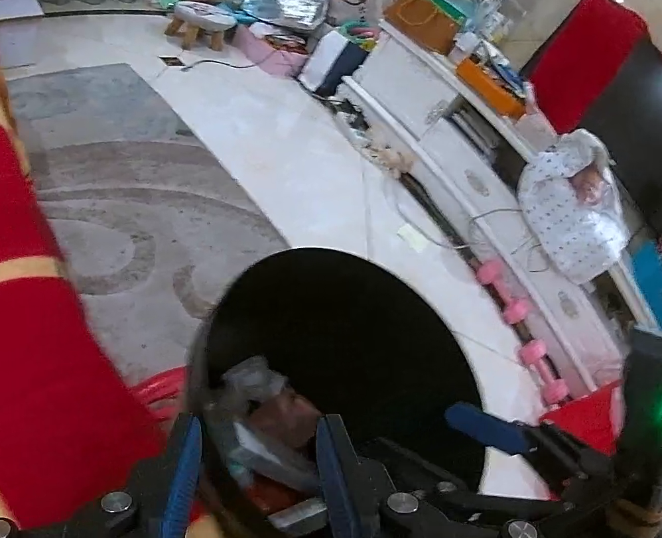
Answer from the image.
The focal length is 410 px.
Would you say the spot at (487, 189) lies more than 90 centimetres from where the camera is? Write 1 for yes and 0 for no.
1
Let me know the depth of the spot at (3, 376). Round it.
11 centimetres
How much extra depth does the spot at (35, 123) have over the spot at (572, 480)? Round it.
64 centimetres
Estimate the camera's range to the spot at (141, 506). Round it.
7 centimetres
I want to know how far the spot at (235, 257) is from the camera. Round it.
88 centimetres
